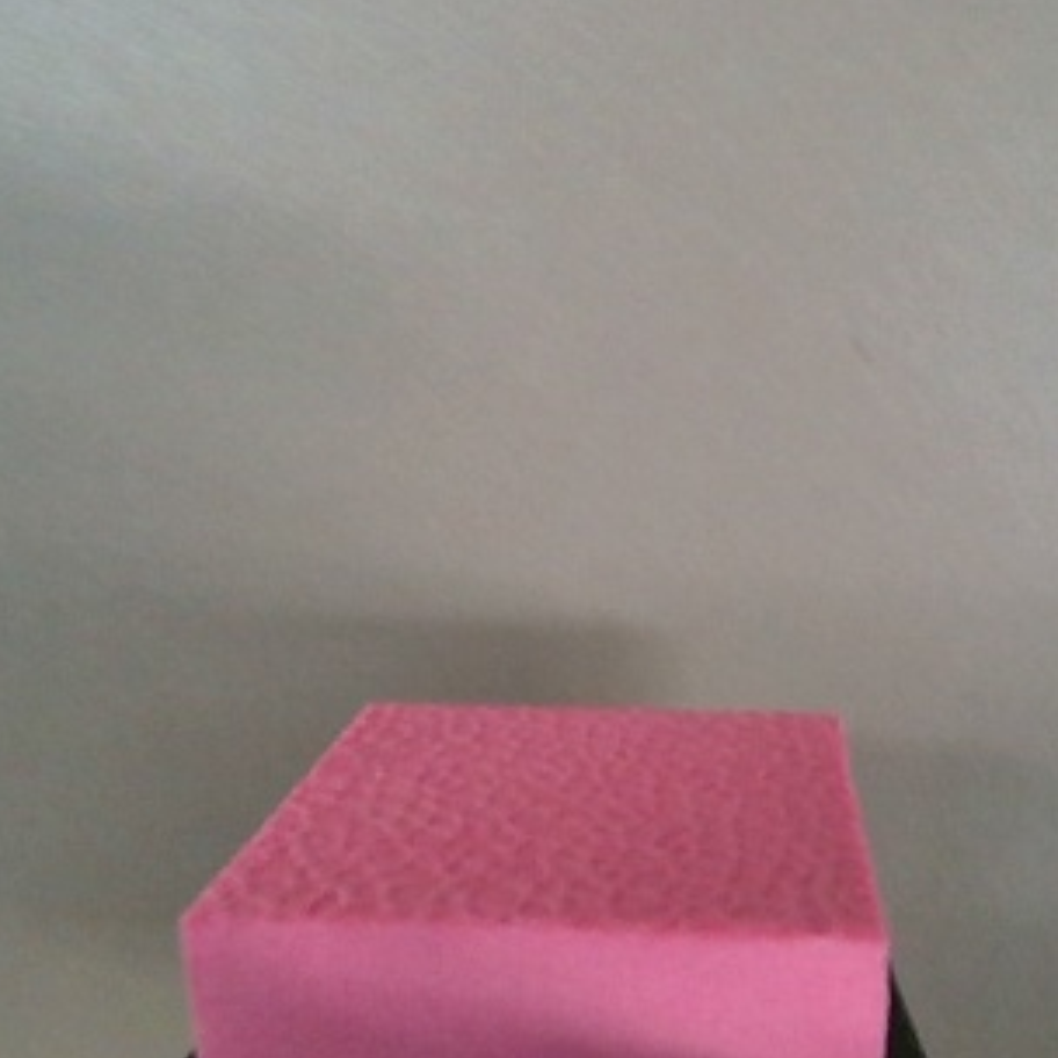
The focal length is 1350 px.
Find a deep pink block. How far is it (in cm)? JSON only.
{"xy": [541, 965], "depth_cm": 11.0}
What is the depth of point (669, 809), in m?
0.135
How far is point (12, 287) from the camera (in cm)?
21.1
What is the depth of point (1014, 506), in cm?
21.3
